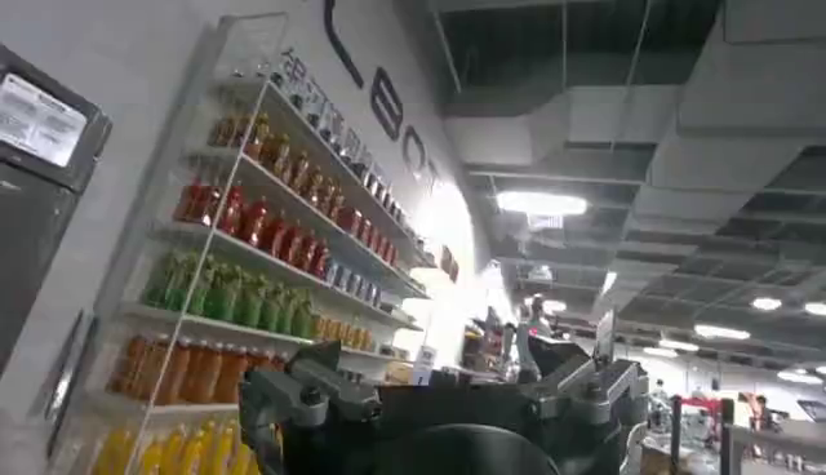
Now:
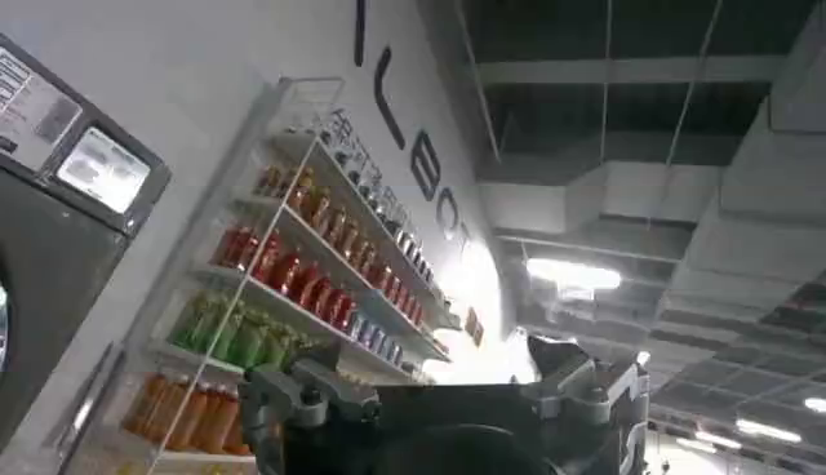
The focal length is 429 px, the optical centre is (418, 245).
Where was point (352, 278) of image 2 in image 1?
[323, 224]
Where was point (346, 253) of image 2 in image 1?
[313, 199]
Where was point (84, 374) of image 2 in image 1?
[59, 343]
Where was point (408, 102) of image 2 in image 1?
[362, 37]
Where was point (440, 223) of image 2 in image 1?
[407, 163]
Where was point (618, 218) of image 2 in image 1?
[583, 145]
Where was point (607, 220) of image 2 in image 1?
[572, 147]
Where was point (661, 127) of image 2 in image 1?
[621, 48]
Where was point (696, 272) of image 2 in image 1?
[657, 192]
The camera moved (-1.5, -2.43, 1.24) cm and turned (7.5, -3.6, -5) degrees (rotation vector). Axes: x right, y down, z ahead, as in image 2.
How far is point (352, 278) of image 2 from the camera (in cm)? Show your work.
Match in image 1: (323, 224)
Lens distortion: small
Without the rotation = (323, 224) rotated by (-7.5, 3.6, 5) degrees = (351, 273)
Parallax in y = 273 - 278 = -5 px, too small to triangulate
Depth ≈ 224.6 cm
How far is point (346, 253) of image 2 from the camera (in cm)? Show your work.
Match in image 1: (313, 199)
Lens distortion: small
Without the rotation = (313, 199) rotated by (-7.5, 3.6, 5) degrees = (344, 248)
Parallax in y = 248 - 253 = -5 px, too small to triangulate
Depth ≈ 218.5 cm
